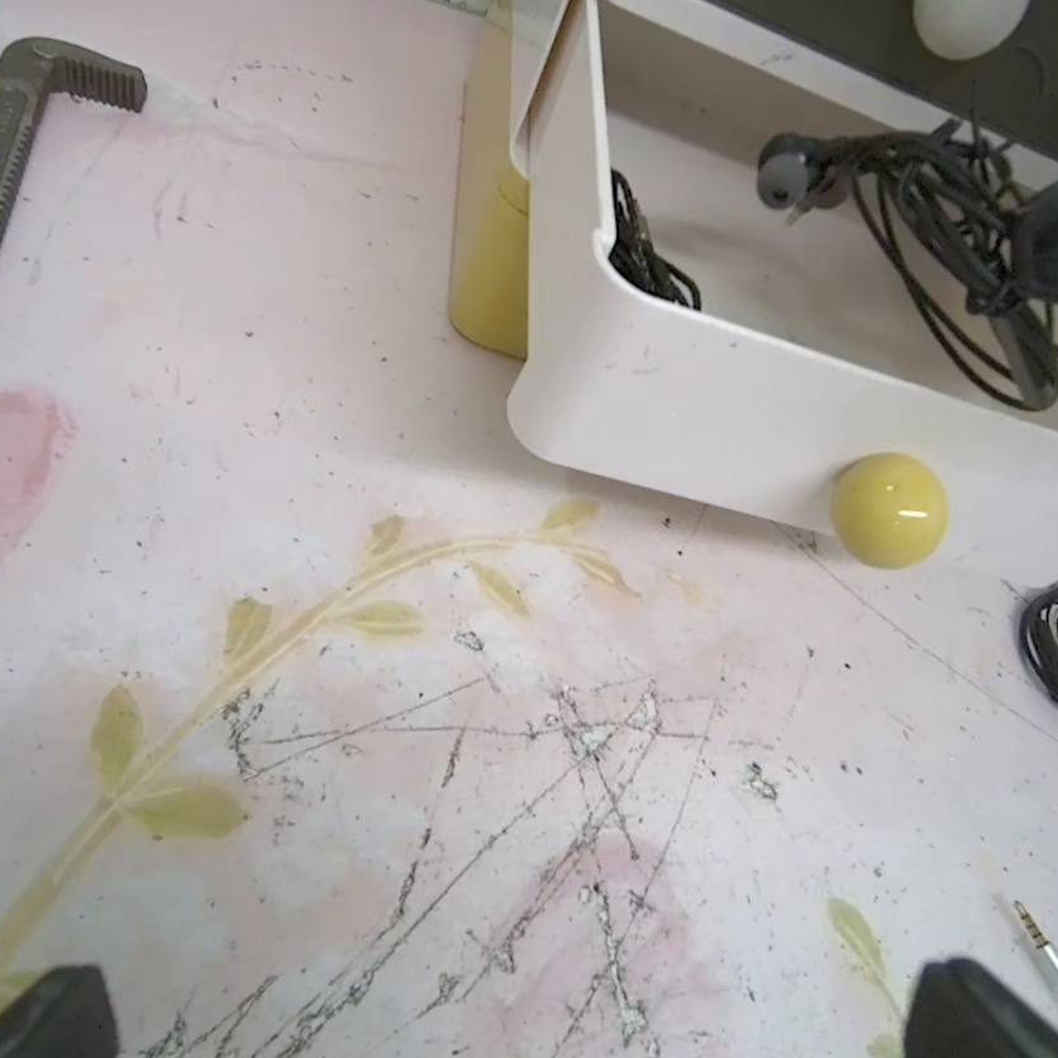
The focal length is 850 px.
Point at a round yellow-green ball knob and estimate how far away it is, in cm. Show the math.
Position in the image: (892, 497)
Opposite edges: (890, 453), (890, 567)
Size in the image = 567 - 453 = 114 px
True size ≈ 2.8 cm
Depth = focal length × true size / size in the image = 850 × 2.8 / 114 = 20.9 cm
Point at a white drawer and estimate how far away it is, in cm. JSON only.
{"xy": [723, 403], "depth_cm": 21.2}
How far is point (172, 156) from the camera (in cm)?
34.8
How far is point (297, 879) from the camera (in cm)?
22.4
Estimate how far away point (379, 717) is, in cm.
25.6
